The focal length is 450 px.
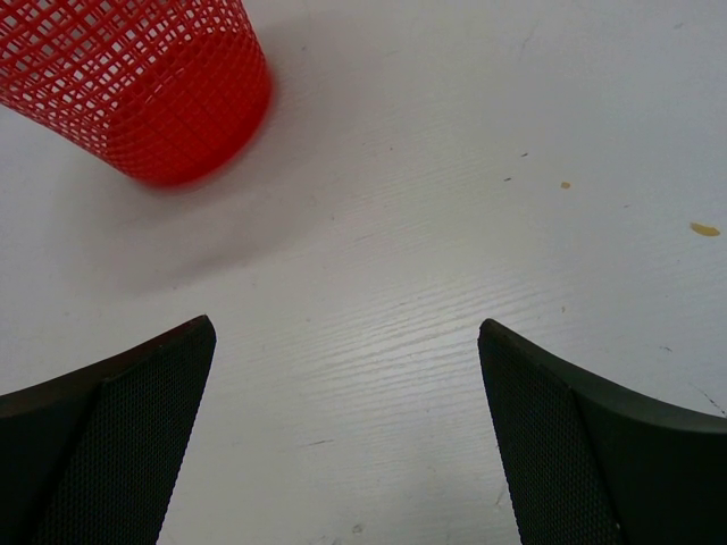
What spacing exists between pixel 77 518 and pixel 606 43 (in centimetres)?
38.9

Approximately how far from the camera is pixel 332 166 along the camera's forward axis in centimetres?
35.3

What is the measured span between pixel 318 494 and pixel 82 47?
0.317 metres

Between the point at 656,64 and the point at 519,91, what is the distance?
87 mm

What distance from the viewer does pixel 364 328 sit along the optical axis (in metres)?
0.287

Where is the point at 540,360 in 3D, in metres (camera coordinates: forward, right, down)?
(0.104, 0.041, 0.019)

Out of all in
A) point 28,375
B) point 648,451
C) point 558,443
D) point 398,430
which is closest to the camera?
point 648,451

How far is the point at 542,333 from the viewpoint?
0.822 ft

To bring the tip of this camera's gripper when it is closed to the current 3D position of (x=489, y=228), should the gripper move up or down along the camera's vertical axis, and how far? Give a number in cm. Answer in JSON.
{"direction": "up", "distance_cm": 4.9}

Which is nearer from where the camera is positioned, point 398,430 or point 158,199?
point 398,430

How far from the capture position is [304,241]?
0.332m

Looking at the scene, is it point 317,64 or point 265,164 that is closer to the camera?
point 265,164

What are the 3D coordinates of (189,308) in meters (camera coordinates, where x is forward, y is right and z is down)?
(0.342, -0.135, 0.022)

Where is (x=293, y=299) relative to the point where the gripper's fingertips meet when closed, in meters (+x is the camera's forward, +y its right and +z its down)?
(0.165, -0.043, -0.003)

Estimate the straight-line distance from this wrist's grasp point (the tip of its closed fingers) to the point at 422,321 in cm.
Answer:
13.4

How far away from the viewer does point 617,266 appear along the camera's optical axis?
25.2 centimetres

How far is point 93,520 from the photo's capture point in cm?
8.6

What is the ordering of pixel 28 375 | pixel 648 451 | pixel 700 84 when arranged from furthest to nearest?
pixel 28 375
pixel 700 84
pixel 648 451

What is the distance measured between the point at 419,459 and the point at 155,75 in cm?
30.7

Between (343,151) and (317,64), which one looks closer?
(343,151)

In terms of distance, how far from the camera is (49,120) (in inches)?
12.97

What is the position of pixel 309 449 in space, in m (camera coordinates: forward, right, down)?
(0.268, -0.033, 0.102)

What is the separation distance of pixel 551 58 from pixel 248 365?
0.312 metres

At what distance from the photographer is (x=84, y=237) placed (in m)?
0.418

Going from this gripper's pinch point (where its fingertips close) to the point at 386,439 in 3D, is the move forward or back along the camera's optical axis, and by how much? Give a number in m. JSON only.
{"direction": "forward", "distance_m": 0.106}

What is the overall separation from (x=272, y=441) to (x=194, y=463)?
57 millimetres

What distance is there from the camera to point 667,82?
287 mm
